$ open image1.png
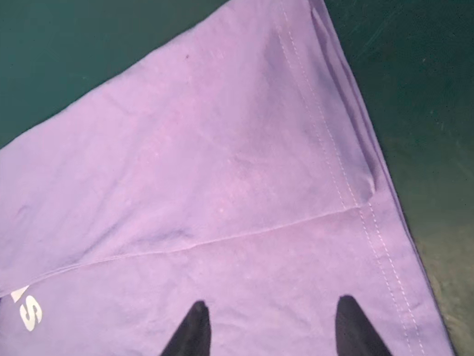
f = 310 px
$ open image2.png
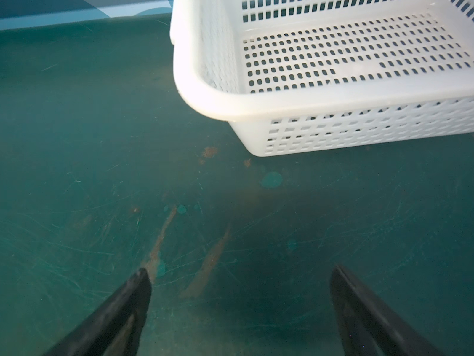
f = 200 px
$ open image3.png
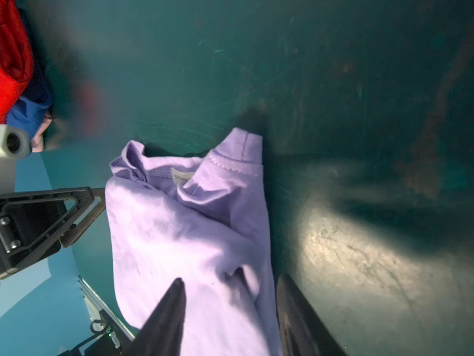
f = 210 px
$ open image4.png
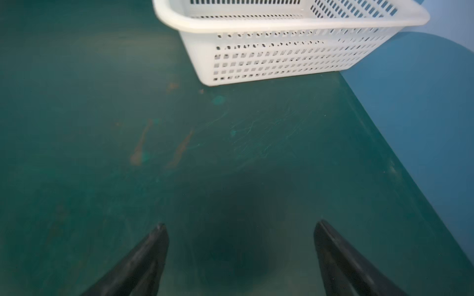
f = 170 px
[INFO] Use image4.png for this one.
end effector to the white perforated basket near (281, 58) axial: 180 mm
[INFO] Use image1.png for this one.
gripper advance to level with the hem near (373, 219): 75 mm
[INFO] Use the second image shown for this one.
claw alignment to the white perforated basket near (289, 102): right 25 mm, then up 71 mm
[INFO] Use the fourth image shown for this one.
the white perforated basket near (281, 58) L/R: right
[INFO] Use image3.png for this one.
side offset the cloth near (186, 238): left 25 mm
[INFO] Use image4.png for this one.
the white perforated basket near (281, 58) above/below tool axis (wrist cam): up 75 mm
